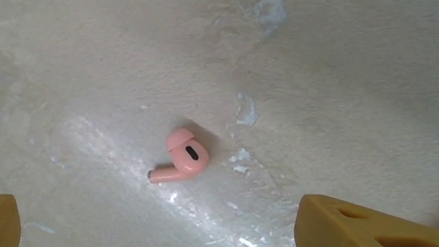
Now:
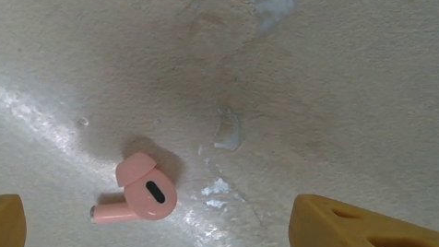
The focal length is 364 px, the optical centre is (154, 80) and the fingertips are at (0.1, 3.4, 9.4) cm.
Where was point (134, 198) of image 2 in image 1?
[177, 159]
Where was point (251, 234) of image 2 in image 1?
[269, 194]
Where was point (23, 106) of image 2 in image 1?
[103, 98]
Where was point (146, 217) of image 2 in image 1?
[187, 175]
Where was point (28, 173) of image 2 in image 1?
[106, 148]
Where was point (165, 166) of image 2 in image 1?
[201, 139]
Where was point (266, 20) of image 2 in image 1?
[268, 28]
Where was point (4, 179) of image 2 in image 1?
[90, 153]
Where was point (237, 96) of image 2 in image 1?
[251, 84]
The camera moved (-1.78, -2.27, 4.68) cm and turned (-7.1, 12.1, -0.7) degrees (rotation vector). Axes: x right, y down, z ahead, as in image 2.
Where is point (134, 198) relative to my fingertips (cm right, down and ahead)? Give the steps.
Same point in image 1: (177, 159)
Lens distortion: small
With the camera's turn undone = (177, 159) rotated by (7.1, -12.1, 0.7) degrees = (99, 113)
Disparity in y = 113 - 198 = -85 px
Pixels from centre = 113 - 80 = 33 px
Depth = (focal length * move down - pixels from centre * move ahead) / disparity = (364 * (-2.27) - 33 * 4.68) / (-85) = (-826.28 - 154.44) / (-85) = -980.72 / (-85) = 11.5 cm
Right of the camera = (x - centre x) * depth / focal length = (134 - 154) * 11.5 / 364 = -0.6 cm
Down from the camera = (y - centre y) * depth / focal length = (198 - 80) * 11.5 / 364 = 3.7 cm
Offset = (right, down, depth) - fingertips = (-0.6, 3.7, 11.5) - (0.1, 3.4, 9.4) = (-0.7, 0.3, 2.1) cm
Is that point where the fingertips would close? no
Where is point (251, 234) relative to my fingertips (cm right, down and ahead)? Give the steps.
Same point in image 1: (269, 194)
Lens distortion: small
With the camera's turn undone = (269, 194) rotated by (7.1, -12.1, 0.7) degrees = (185, 143)
Disparity in y = 143 - 234 = -91 px
Pixels from centre = 143 - 80 = 63 px
Depth = (focal length * move down - pixels from centre * move ahead) / disparity = (364 * (-2.27) - 63 * 4.68) / (-91) = (-826.28 - 294.84) / (-91) = -1121.12 / (-91) = 12.3 cm
Right of the camera = (x - centre x) * depth / focal length = (251 - 154) * 12.3 / 364 = 3.3 cm
Down from the camera = (y - centre y) * depth / focal length = (234 - 80) * 12.3 / 364 = 5.2 cm
Offset = (right, down, depth) - fingertips = (3.3, 5.2, 12.3) - (0.1, 3.4, 9.4) = (3.2, 1.8, 2.9) cm
Is that point where the fingertips would close? no
